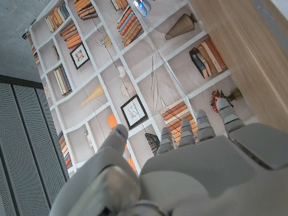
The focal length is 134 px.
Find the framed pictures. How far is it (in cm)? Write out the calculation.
Pixel: (134, 112)
Edge pixels: (128, 101), (139, 123)
Apparent size = sqrt((139 - 128)^2 + (123 - 101)^2) = 25 px
Actual size ≈ 10.4 cm
Depth = focal length * actual size / apparent size = 134 * 10.4 / 25 = 55.7 cm
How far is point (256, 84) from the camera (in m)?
0.372
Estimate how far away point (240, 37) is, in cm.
34.0
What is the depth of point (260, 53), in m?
0.301
